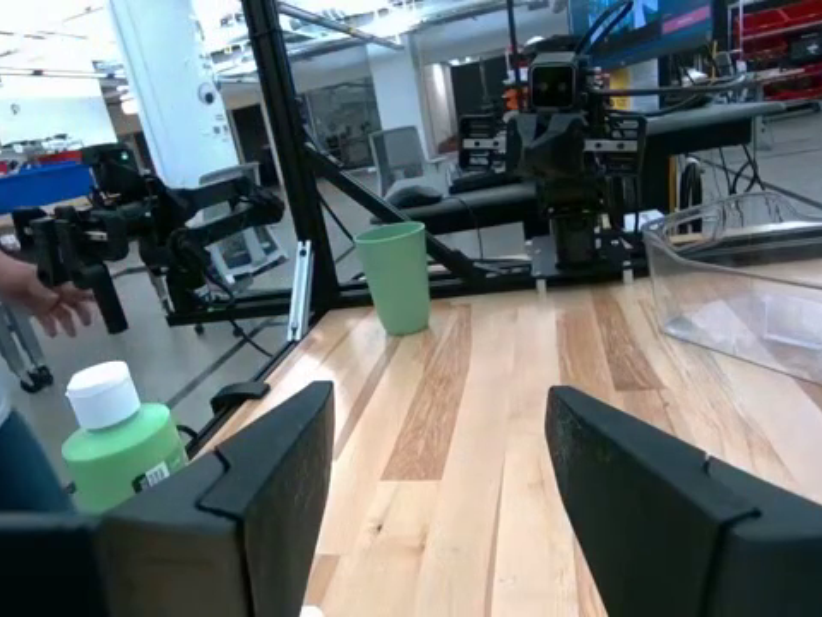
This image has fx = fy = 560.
[request] How far and in which direction is the bigger green bottle from the gripper's fingertips? Give it as x, y, z in centimetres using camera axes x right, y down, z forward.
[reply] (-13.0, 4.3, 13.6)
